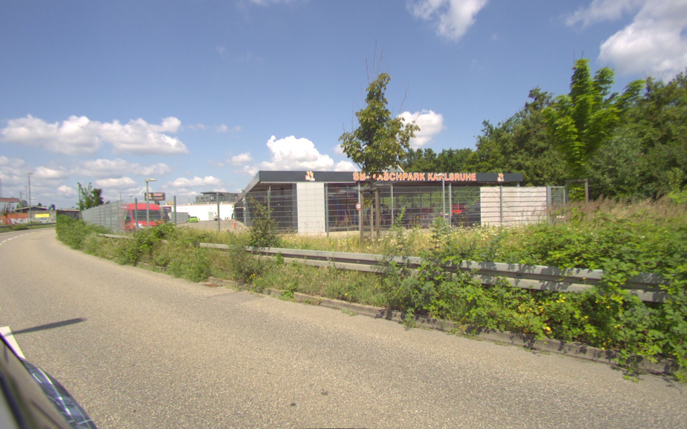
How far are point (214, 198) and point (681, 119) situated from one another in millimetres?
30429

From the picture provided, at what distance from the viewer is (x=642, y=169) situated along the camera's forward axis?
21.7 metres

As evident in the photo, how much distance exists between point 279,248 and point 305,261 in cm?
114

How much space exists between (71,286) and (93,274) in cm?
217

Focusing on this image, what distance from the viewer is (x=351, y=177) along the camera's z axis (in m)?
22.7

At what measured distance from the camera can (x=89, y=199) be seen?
155ft

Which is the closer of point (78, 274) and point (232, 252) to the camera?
point (232, 252)

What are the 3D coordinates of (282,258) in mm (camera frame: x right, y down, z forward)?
(-1172, 938, 7566)

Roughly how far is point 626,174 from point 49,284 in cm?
2730

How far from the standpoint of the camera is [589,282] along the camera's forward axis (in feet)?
13.9

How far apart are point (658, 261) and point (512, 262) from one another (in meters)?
1.86

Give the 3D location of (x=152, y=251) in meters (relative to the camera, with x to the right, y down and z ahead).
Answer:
(-5.84, 1.17, 11.25)

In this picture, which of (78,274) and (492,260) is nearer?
(492,260)

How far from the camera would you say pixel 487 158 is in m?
47.8

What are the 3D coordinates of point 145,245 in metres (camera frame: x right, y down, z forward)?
(-6.26, 1.00, 11.59)

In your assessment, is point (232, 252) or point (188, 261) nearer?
point (232, 252)

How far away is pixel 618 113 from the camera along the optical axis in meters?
10.0

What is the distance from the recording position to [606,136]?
10.4 m

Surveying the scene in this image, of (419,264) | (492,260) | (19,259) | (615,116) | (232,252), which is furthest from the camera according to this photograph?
(19,259)

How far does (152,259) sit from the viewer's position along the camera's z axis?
36.4ft

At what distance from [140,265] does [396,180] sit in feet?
53.6

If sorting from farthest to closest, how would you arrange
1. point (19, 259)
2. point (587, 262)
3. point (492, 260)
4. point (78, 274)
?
point (19, 259), point (78, 274), point (492, 260), point (587, 262)

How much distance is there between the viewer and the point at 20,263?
44.3ft
